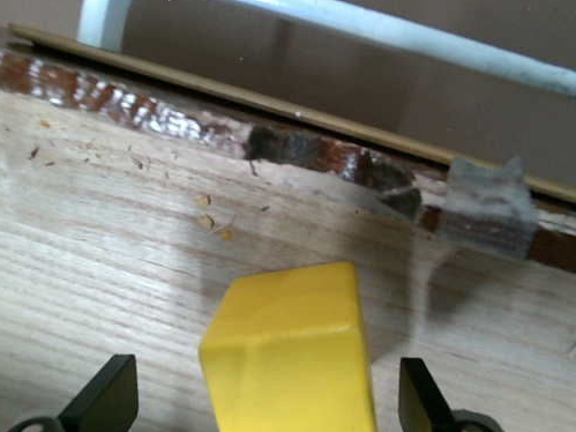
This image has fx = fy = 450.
What's the camera's distance to the spot at pixel [345, 406] (m)?
=> Around 0.132 metres.
Give the depth of the bright yellow block at [293, 365] relative to the camera. Answer in m.
=> Looks like 0.130 metres.
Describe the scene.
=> A yellow block sits on a light wood-grain surface, between two dark gripper fingers at the bottom of the view. Behind it, the surface ends in a rough, worn brown edge with a piece of greyish tape on it, and a few small crumbs or chips are scattered nearby. Beyond the edge is a brownish-grey area with a pale, curved bar across it.
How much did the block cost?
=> I can't tell the block's price from the photo.
How much depth separates the spot at pixel [352, 372] from the spot at pixel [536, 369] (m)?
=> 0.052 metres farther.
